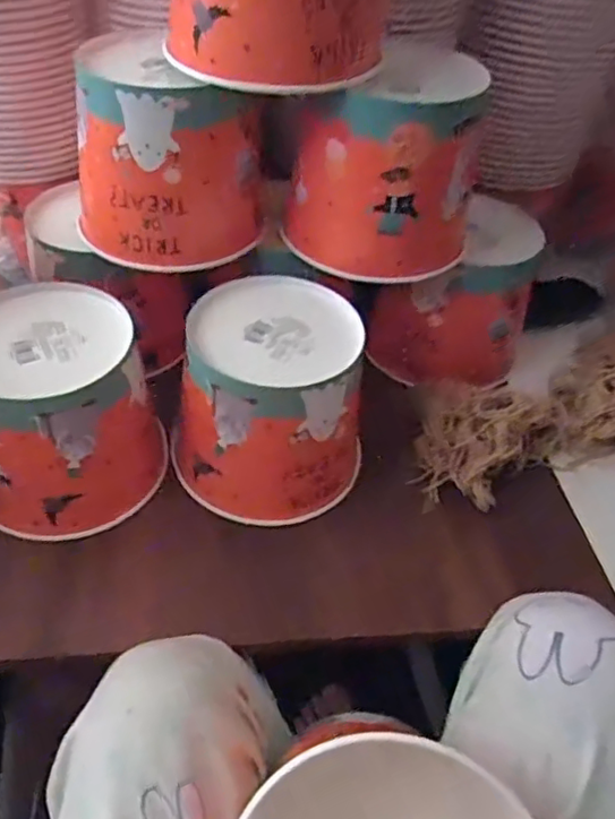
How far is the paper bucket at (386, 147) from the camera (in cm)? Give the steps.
Endpoints: (405, 39), (365, 282)
True span ≈ 19.0 cm
Span in the image = sqrt((405 - 365)^2 + (282 - 39)^2) = 246 px
Focal length ≈ 670 px
Depth = focal length * true span / span in the image = 670 * 19.0 / 246 = 51.7 cm
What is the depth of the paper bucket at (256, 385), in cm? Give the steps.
Endpoints: (267, 274), (267, 526)
True span ≈ 19.8 cm
Span in the image = 526 - 274 = 252 px
Depth = focal length * true span / span in the image = 670 * 19.8 / 252 = 52.6 cm
